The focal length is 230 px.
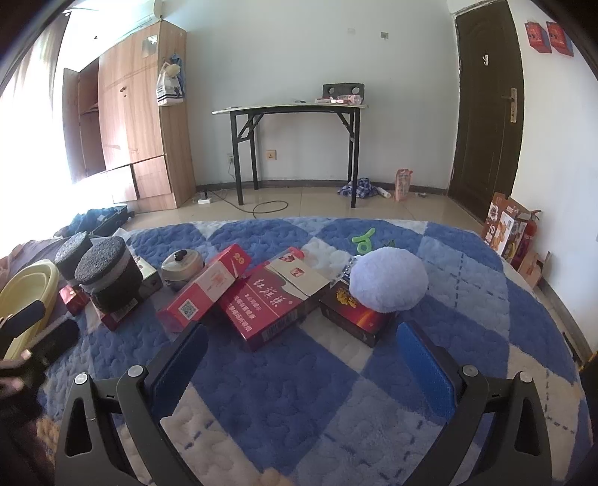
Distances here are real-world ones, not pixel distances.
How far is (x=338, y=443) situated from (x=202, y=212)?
1.664m

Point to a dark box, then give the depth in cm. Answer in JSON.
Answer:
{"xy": [355, 310], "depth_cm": 17.4}

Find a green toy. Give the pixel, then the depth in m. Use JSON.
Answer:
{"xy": [364, 239], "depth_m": 0.208}

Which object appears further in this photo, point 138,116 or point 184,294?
point 138,116

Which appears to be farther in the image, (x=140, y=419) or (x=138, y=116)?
(x=138, y=116)

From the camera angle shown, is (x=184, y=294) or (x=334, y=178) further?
(x=334, y=178)

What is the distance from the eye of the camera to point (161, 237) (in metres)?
0.301

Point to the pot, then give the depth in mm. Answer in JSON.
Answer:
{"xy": [183, 267], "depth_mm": 216}

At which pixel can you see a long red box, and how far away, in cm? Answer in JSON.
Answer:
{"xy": [202, 288], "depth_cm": 16.8}

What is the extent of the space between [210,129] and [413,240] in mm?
1959

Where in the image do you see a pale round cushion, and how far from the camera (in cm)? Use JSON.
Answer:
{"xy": [389, 279], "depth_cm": 15.8}

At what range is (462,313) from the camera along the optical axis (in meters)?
0.175

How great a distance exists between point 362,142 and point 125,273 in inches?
74.89

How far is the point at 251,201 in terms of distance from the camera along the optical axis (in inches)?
64.86

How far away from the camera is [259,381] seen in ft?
0.502

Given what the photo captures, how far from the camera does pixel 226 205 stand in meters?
1.608

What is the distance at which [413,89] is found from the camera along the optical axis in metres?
1.366

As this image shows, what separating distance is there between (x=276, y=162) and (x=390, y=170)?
979mm

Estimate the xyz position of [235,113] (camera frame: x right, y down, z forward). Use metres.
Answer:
(-0.438, -0.926, 1.242)

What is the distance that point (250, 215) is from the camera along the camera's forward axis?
146.9cm

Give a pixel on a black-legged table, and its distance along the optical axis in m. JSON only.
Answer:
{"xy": [292, 108], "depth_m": 1.274}

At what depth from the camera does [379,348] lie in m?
0.168

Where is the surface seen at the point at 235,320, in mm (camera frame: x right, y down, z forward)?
(-54, 53, 174)
